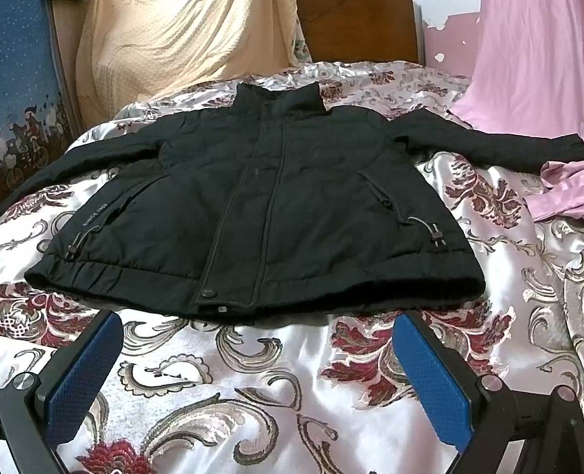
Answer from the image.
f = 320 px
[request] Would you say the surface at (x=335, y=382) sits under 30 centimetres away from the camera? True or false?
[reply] True.
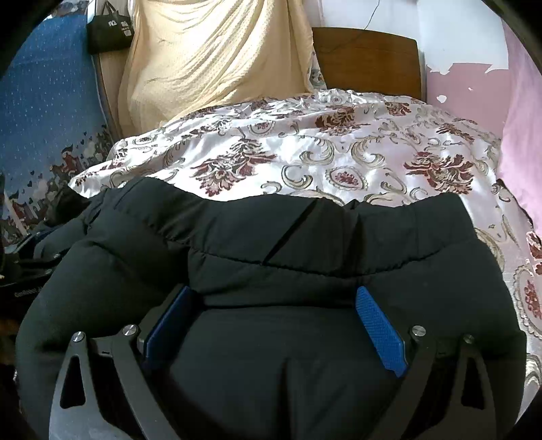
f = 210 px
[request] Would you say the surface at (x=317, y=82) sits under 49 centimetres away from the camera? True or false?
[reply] False.
